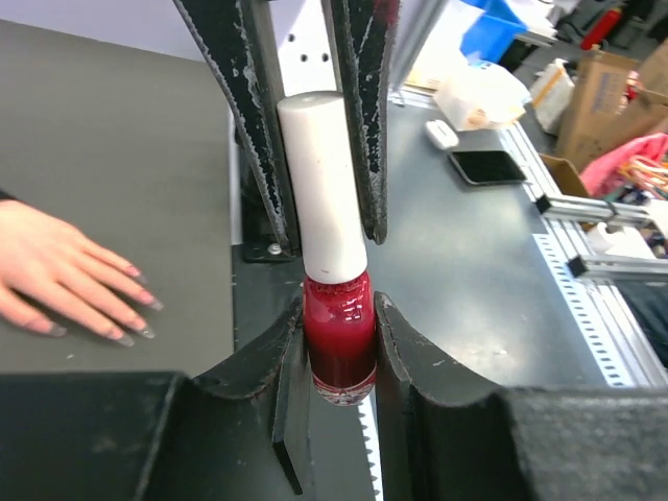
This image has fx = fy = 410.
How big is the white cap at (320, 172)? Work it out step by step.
Actual span: about 4.5 cm
Endpoints: (309, 93), (336, 283)
Span in pixels = sqrt((336 - 309)^2 + (283 - 93)^2) = 192 px
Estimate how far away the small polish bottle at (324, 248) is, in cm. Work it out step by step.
Actual span: about 1.5 cm
Endpoints: (303, 251), (363, 244)
Span in pixels = sqrt((363 - 303)^2 + (251 - 244)^2) = 60 px
Distance = focal length * actual span / span in pixels = 410 * 1.5 / 60 = 10.2 cm
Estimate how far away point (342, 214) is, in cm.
9.3
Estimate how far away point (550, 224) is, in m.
0.684
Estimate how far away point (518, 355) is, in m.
0.497
